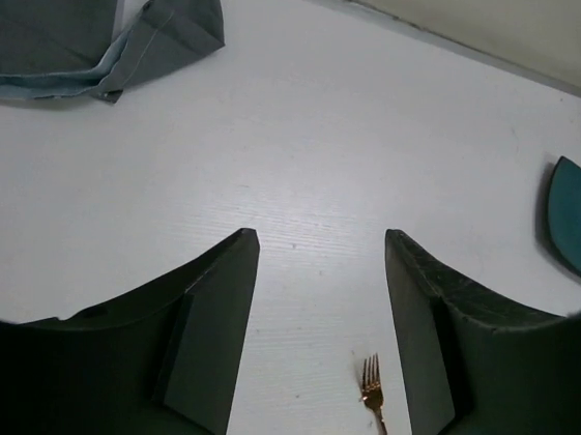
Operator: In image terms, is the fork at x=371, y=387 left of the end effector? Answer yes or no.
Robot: no
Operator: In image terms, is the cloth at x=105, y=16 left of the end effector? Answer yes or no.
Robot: yes
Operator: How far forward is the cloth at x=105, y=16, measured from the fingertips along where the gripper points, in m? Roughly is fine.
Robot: around 0.30 meters
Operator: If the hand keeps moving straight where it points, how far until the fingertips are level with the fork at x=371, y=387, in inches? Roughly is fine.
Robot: around 1 inch
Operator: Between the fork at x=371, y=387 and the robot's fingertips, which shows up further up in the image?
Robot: the robot's fingertips
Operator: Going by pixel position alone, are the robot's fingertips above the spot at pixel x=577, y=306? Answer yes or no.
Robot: yes
